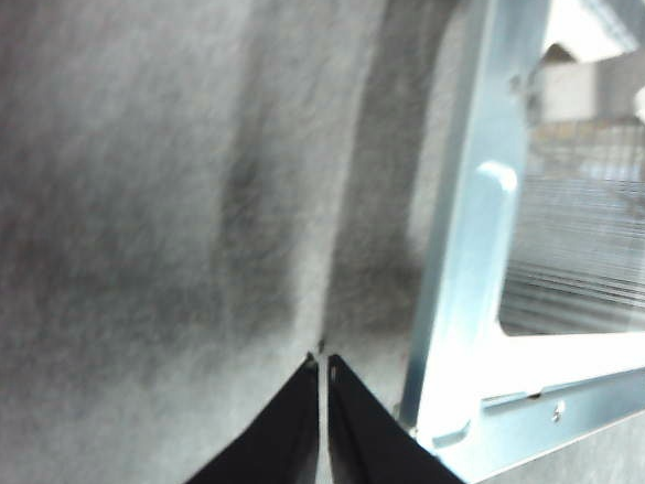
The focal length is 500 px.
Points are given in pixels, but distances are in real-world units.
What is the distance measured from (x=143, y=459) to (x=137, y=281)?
0.146ft

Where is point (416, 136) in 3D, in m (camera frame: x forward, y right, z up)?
(0.173, 0.032, 0.036)

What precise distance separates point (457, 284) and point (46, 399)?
96 mm

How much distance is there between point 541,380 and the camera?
0.574 feet

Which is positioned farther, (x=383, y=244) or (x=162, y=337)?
(x=383, y=244)

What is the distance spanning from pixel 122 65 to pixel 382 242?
95 mm

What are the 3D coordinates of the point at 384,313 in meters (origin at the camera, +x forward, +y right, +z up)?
(0.175, 0.022, -0.025)

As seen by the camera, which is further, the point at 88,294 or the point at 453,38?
the point at 453,38

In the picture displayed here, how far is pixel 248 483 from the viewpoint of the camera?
71 mm

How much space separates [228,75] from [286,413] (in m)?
0.081

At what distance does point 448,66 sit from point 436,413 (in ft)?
0.391

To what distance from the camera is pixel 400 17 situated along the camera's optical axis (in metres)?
0.160

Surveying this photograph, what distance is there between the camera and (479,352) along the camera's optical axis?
0.443ft

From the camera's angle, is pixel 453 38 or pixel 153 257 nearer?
pixel 153 257

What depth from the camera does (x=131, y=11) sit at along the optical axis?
0.350 ft

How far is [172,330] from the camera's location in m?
0.122

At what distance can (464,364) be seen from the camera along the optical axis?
0.131m

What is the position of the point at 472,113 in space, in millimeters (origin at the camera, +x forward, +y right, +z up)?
(121, 36, 31)

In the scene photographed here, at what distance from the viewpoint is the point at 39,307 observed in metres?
0.102

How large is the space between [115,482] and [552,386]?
14.7cm

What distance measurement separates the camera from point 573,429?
18.9cm
